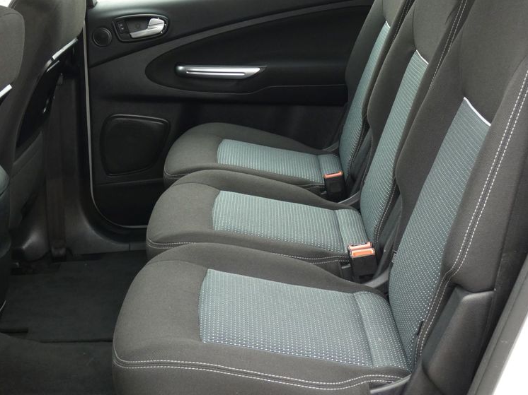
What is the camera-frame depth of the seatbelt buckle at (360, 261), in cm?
180.3
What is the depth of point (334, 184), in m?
2.23
